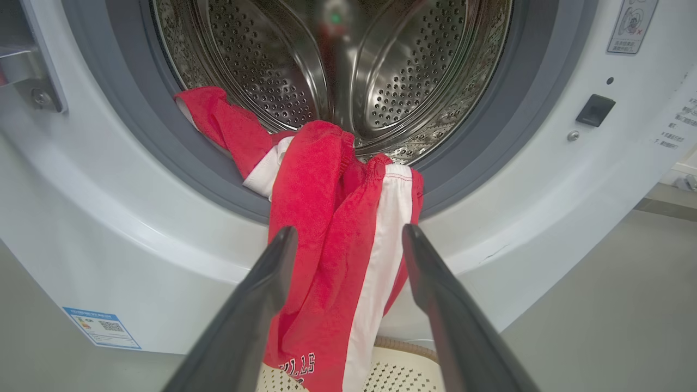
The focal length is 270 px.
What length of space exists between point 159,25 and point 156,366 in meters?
0.468

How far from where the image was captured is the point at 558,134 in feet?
0.675

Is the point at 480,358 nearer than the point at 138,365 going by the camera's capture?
Yes

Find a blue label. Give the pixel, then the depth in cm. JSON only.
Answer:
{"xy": [100, 326], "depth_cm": 34.4}

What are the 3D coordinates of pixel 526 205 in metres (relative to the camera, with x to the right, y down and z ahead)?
(0.167, -0.006, 0.246)

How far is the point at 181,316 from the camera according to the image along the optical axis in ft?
1.065

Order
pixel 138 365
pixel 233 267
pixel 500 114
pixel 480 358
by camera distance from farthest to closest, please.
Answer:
pixel 138 365 → pixel 233 267 → pixel 500 114 → pixel 480 358

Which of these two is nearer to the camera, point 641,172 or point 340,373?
point 641,172

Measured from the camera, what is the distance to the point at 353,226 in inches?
8.75

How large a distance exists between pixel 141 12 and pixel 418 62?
0.416m

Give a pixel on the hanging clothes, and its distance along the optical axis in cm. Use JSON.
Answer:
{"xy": [321, 218], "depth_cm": 22.1}

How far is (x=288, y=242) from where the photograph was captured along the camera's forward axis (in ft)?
0.303

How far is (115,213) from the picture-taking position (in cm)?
23.1

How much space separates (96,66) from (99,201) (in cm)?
11.5

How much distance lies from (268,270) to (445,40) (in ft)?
1.666

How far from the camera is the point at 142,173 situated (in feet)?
0.718

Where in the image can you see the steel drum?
[272,65]

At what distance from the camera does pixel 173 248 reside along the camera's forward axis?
260 millimetres

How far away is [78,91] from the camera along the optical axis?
0.575ft

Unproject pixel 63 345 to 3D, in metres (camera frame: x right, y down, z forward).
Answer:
(-0.458, 0.213, 0.396)
